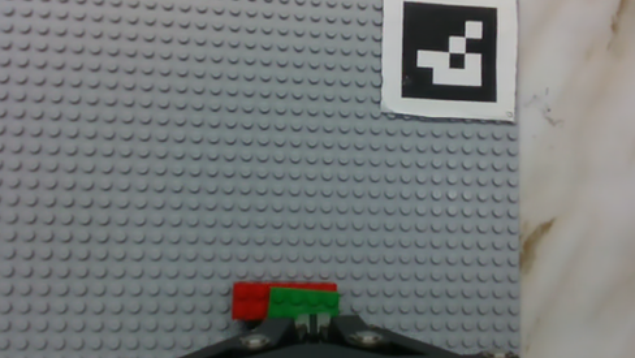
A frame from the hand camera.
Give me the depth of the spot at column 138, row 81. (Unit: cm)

Approx. 28.0 cm.

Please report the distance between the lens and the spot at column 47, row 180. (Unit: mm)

Approx. 270 mm.

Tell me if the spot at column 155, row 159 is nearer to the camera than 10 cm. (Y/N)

N.

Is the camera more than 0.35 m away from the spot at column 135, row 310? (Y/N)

N.

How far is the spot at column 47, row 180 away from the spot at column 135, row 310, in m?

Approx. 0.072 m.

